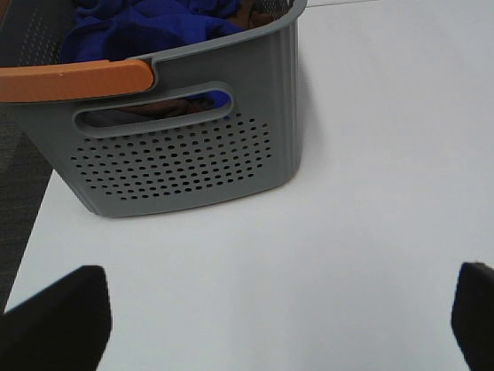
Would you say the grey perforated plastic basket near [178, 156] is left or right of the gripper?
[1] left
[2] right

[1]

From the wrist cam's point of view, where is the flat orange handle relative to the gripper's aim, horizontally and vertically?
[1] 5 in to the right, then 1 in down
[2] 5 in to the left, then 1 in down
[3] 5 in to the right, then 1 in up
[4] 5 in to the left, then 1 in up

[4]

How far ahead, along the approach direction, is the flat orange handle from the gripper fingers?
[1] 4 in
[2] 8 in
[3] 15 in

[2]

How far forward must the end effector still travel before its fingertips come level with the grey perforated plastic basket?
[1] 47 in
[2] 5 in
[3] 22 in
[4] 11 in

[4]

